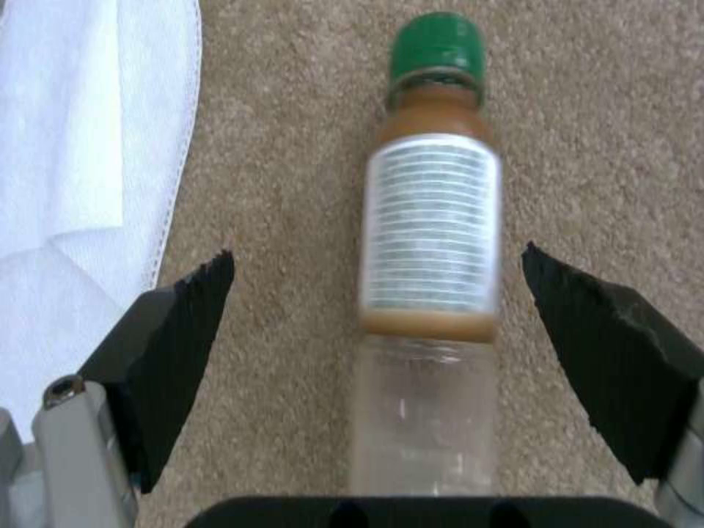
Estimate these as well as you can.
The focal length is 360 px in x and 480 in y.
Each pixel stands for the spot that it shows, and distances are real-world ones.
Q1. Between the point at (552, 268) and the point at (156, 388), how far is it?
A1. It comes to 0.11 metres.

Q2. How far does the point at (552, 268) lie from the point of view of this shot?
A2. Around 0.11 metres.

Q3. The point at (156, 388) vs the point at (585, 486): is the first one nearer the camera?
A3. yes

Q4. Where along the depth axis is the point at (79, 86), counting from the camera?
A4. 0.17 metres, roughly.

Q5. Camera distance of the point at (573, 42)?
A5. Roughly 0.18 metres.

